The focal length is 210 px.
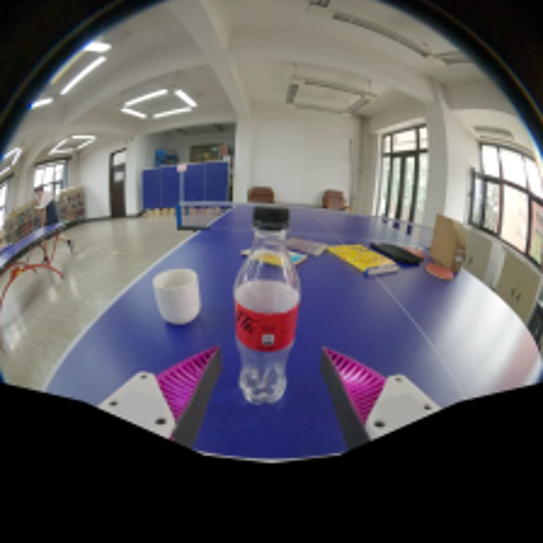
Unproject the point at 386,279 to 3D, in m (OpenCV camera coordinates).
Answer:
(0.388, 0.031, 0.643)

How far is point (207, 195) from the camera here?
5960mm

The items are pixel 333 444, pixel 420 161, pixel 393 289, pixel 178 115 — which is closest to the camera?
pixel 333 444

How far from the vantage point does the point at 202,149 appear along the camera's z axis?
7.17 meters

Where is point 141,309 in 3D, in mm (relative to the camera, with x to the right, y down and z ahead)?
(-302, 89, 419)

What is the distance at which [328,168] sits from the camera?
19.190ft

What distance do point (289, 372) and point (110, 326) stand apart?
37.9 centimetres

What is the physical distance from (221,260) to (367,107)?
6325 millimetres

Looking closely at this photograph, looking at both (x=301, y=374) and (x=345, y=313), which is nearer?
(x=301, y=374)

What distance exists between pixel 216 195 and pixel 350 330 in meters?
6.33

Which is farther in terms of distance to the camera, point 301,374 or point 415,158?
point 415,158

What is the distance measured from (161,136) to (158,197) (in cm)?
319.3

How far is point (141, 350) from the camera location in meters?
0.31

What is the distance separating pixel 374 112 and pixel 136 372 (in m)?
7.01

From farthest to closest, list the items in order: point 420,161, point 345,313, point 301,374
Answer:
point 420,161 → point 345,313 → point 301,374

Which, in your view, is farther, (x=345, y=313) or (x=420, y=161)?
(x=420, y=161)

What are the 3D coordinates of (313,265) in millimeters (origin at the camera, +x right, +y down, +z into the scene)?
(147, -19, 733)

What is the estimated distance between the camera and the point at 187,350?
1.073 ft

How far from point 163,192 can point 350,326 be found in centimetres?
705.4

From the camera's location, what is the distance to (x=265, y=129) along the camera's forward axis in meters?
5.36

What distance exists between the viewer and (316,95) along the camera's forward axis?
161.45 inches

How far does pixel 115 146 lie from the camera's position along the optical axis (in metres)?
5.29

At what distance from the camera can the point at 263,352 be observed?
7.62 inches
